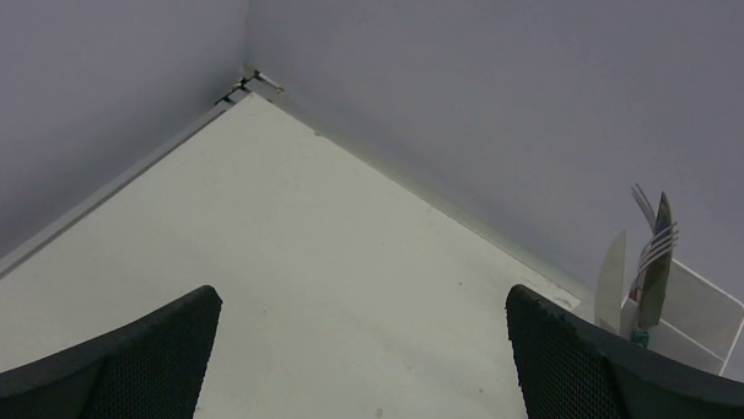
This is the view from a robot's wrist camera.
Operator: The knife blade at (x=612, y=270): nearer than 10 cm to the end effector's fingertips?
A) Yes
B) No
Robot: B
